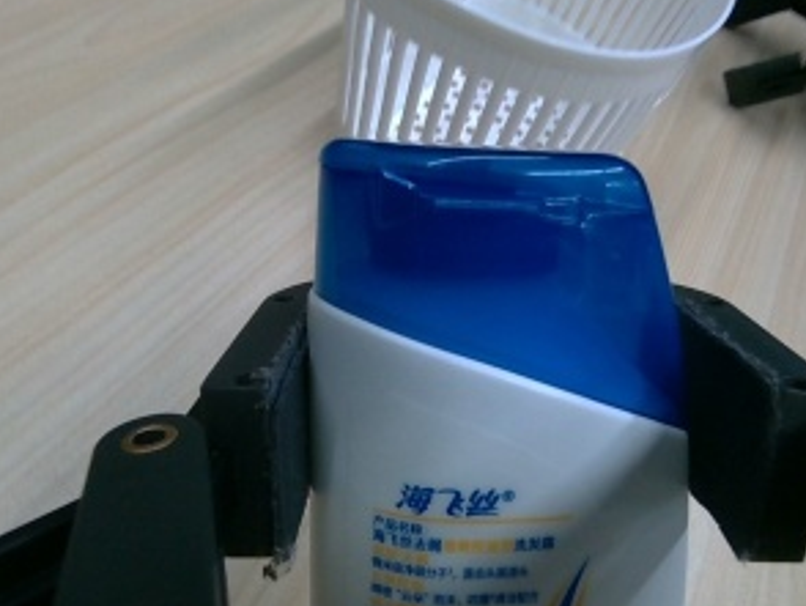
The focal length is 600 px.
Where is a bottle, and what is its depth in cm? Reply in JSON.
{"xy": [500, 497], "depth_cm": 7.2}
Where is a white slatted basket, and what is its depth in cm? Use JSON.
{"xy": [516, 50], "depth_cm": 16.5}
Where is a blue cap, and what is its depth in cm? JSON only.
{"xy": [492, 256], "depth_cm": 7.4}
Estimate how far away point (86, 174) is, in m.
0.22
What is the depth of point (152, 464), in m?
0.06
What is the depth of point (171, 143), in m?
0.24
